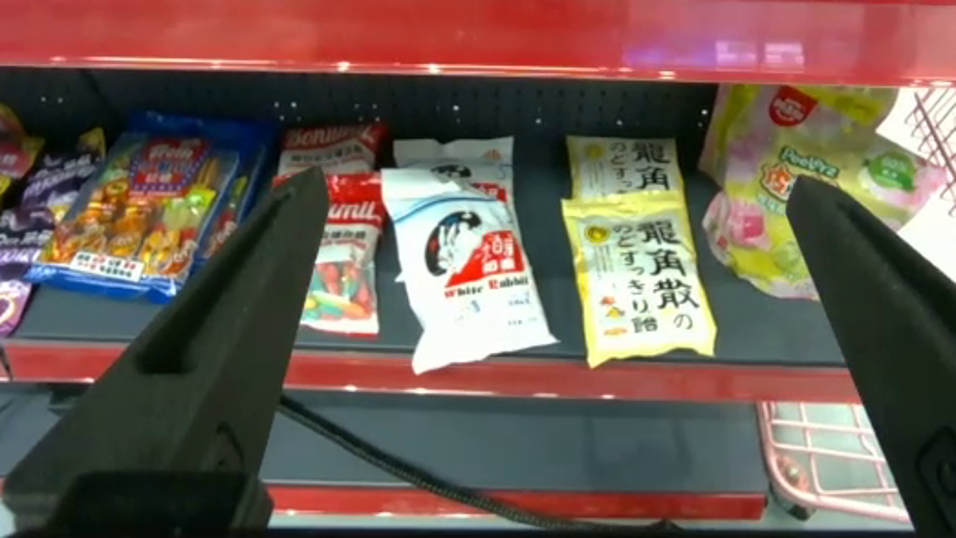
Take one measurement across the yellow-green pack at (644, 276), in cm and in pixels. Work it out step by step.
True span ≈ 10.3 cm
Endpoints: (579, 288), (697, 268)
Span in pixels = sqrt((697 - 579)^2 + (288 - 268)^2) = 120 px
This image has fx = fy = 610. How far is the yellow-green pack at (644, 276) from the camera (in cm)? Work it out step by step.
Distance = focal length * true span / span in pixels = 610 * 10.3 / 120 = 52.4 cm
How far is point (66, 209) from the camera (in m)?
0.56
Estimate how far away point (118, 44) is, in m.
0.23
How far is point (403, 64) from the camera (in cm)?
22.9
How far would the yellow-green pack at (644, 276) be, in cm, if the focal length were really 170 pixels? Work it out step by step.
Distance = focal length * true span / span in pixels = 170 * 10.3 / 120 = 14.6 cm
